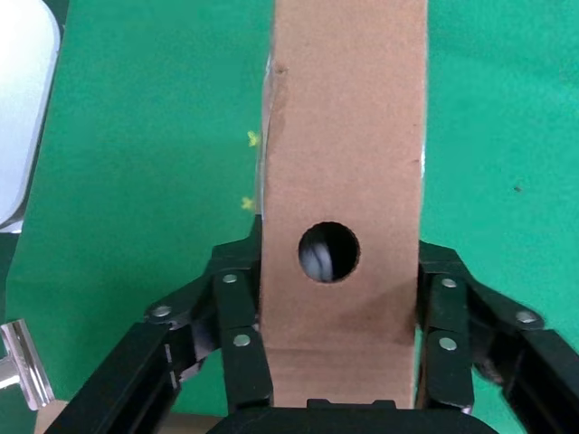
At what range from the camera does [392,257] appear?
12.3 centimetres

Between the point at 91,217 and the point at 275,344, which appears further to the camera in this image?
the point at 91,217

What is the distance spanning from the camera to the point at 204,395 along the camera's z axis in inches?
13.38

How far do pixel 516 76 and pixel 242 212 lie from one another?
0.959 ft

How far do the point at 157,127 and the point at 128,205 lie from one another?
0.072 m

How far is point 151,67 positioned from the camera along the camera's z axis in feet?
1.142

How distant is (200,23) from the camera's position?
1.153ft

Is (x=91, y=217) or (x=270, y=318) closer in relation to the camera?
(x=270, y=318)

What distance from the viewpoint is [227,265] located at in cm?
12.8

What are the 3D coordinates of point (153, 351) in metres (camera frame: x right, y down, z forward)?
(-0.031, 0.031, 0.092)

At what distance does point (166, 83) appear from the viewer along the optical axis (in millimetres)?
347

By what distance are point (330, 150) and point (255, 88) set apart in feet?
0.813

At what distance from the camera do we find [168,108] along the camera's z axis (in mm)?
346

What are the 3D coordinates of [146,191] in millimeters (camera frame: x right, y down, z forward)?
(-122, -22, 344)

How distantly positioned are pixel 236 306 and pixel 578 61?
43.9cm

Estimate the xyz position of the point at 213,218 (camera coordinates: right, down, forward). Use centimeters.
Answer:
(-6.5, 0.1, 34.4)

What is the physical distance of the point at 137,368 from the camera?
87 mm

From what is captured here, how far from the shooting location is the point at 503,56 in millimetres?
369

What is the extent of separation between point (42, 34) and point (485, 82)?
41.2cm

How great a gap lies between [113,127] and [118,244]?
3.96 inches

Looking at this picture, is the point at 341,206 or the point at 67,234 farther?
the point at 67,234
